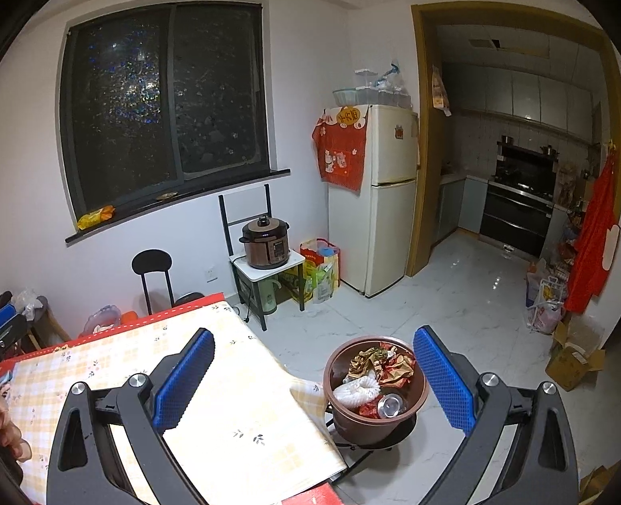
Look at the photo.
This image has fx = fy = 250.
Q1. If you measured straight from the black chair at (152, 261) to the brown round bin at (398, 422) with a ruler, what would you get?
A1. Roughly 118.1 cm.

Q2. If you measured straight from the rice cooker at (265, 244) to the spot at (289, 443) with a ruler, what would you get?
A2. Roughly 111.4 cm.

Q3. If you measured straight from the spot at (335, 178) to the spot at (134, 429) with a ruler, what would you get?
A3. Roughly 173.3 cm.

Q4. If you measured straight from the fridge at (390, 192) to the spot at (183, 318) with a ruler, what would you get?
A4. Roughly 136.2 cm.

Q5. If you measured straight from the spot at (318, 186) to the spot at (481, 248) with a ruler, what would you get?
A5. Roughly 209.1 cm.

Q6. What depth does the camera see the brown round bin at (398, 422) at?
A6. I'd say 39.7 cm.

